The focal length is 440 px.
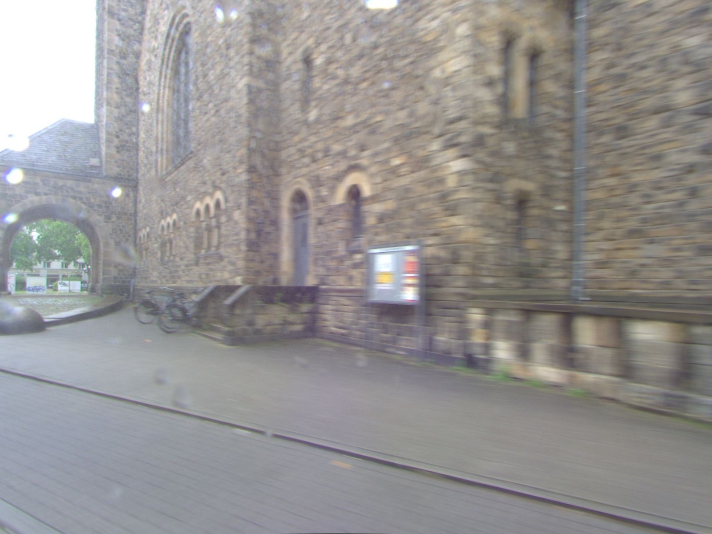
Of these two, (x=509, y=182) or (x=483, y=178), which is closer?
(x=483, y=178)

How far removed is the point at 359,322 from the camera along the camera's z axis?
905 centimetres

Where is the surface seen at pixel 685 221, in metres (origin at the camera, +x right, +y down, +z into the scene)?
(5.40, -0.71, 7.48)

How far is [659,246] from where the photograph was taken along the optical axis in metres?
7.76

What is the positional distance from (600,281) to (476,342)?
3.39m

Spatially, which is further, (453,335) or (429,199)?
(429,199)

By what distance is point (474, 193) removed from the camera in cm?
719

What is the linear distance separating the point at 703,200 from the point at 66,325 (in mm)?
15715

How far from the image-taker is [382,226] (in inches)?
345

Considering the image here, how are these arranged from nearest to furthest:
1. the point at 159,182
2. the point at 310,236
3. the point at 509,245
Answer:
the point at 509,245 → the point at 310,236 → the point at 159,182

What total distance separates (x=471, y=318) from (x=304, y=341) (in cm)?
433

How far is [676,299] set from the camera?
7.46 metres

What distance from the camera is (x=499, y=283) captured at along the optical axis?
7.53m

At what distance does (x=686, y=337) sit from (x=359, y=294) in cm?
558

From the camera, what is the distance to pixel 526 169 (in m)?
8.11

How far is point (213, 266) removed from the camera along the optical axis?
45.4 ft

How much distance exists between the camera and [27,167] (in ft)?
71.0

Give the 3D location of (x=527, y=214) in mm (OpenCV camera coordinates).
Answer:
(3192, -945, 8375)

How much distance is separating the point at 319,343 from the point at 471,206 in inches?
174

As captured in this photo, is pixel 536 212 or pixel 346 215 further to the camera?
pixel 346 215

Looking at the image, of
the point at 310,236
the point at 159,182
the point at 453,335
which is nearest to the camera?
the point at 453,335

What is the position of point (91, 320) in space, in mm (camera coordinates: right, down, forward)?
(-9002, 1753, 14423)

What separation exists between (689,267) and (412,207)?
15.1ft
